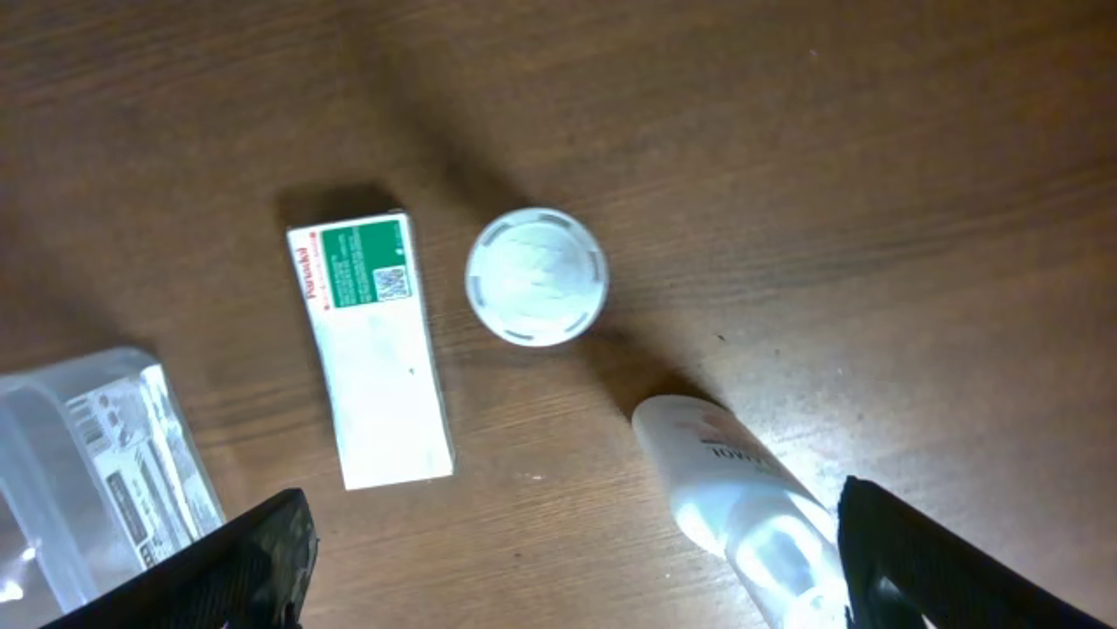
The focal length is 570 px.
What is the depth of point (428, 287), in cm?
27.4
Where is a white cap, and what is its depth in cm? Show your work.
Location: (536, 271)
Endpoints: (466, 276), (606, 276)
Size in pixels = 606 - 466 = 140 px
Physical size ≈ 3.4 cm
Depth = focal length * physical size / size in pixels = 570 * 3.4 / 140 = 13.8 cm
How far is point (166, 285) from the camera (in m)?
0.270
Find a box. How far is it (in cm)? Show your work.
Location: (351, 254)
Endpoints: (346, 220), (395, 483)
Size in pixels = sqrt((395 - 346)^2 + (483 - 220)^2) = 268 px
Physical size ≈ 12.0 cm
Depth = focal length * physical size / size in pixels = 570 * 12.0 / 268 = 25.5 cm
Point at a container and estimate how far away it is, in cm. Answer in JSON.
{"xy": [110, 505], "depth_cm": 21.7}
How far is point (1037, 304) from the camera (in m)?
0.289
